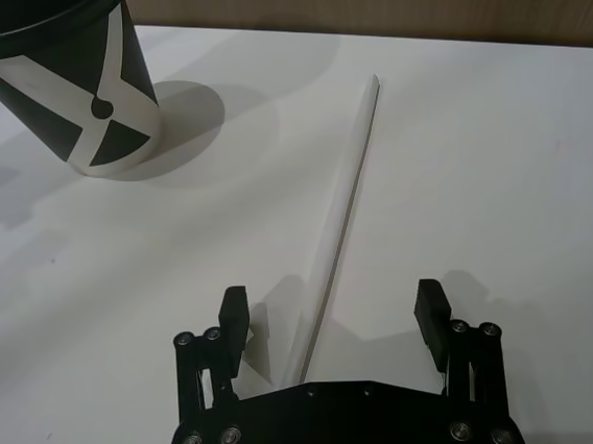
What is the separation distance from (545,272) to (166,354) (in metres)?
0.172

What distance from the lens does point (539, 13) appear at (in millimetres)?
263

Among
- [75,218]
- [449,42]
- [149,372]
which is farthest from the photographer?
[449,42]

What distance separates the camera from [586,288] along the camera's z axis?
17.6 cm

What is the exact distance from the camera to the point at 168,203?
228mm

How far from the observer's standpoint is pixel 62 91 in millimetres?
189

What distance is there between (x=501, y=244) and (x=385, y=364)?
3.23 inches

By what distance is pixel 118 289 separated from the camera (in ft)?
0.656

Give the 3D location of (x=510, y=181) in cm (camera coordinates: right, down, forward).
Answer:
(11.3, -2.1, 21.3)

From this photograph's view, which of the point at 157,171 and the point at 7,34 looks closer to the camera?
the point at 7,34

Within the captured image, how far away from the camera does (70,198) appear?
0.239 m

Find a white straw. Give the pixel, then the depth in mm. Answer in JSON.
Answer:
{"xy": [336, 226], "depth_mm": 207}

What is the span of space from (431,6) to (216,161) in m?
0.185

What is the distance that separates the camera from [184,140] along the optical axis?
0.257 m

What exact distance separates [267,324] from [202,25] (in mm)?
274

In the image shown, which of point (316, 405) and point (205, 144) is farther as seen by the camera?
point (205, 144)

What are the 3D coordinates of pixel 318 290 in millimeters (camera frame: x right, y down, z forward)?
(10, 31, 188)

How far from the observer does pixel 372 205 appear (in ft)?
0.701
